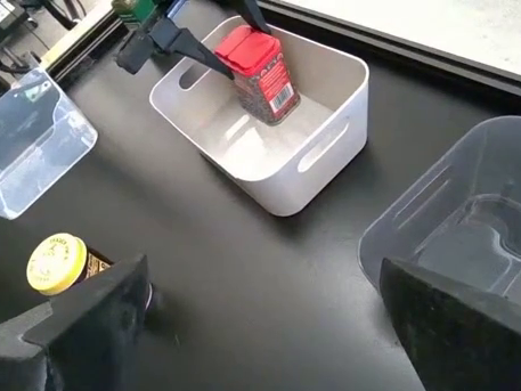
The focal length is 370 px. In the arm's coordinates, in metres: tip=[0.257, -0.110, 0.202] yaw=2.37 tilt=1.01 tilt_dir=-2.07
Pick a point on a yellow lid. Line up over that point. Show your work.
Yellow lid: pixel (56, 266)
Spot straight below the gripper: (362, 381)
Gap right in the picture ≈ -0.203 m
Gap up in the picture ≈ 0.079 m
Picture right, in the arm's axes = (cos(yaw), sin(yaw)) = (cos(2.37), sin(2.37)) = (-0.717, 0.697)
Picture up, in the arm's axes = (-sin(yaw), cos(yaw)) = (-0.697, -0.717)
Move = gap right × picture right + gap up × picture up = -0.203 × (-0.717, 0.697) + 0.079 × (-0.697, -0.717) = (0.090, -0.198) m
New position = tip + move = (0.257, -0.110) + (0.090, -0.198) = (0.347, -0.308) m
Distance to move = √(0.090² + (-0.198)²) = 0.217 m
Lined up already (within 0.02 m)? 0.217 ≥ 0.02, so no
